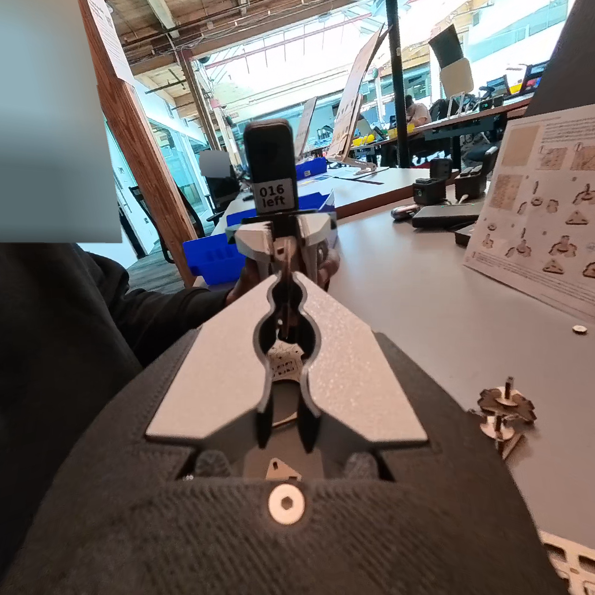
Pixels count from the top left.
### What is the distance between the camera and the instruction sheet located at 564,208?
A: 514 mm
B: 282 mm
B

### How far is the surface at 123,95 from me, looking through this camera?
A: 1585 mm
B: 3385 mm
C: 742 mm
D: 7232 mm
A

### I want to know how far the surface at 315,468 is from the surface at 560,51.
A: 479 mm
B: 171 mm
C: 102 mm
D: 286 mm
A

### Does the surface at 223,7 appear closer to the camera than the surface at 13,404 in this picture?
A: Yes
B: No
B

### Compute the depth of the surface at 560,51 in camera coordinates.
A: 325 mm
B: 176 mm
A

